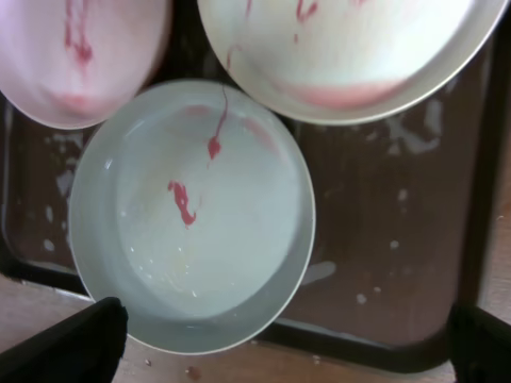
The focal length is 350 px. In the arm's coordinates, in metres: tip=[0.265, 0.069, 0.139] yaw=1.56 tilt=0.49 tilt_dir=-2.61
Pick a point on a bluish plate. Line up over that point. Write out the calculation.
Bluish plate: pixel (192, 214)
Where the gripper would land: (341, 238)
Offset right in the picture: about -0.113 m
Offset up in the picture: about 0.013 m
Picture right, in the arm's axes = (cos(yaw), sin(yaw)) = (cos(1.56), sin(1.56)) = (0.011, 1.000)
Picture up, in the arm's axes = (-sin(yaw), cos(yaw)) = (-1.000, 0.011)
Move = offset right * picture right + offset up * picture up = -0.113 * (0.011, 1.000) + 0.013 * (-1.000, 0.011) = (-0.014, -0.113) m
Target = tip + move = (0.265, 0.069) + (-0.014, -0.113) = (0.251, -0.044) m
Length of the move = sqrt((-0.014)^2 + (-0.113)^2) = 0.114 m
Lined up already (within 0.02 m)? 0.114 >= 0.02, so no
